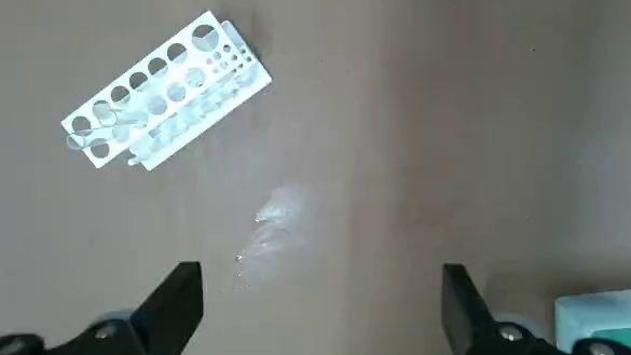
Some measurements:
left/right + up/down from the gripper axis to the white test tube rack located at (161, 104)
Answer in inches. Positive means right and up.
(-8.4, 1.8)
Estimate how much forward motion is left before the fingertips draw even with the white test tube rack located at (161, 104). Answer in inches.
13.2
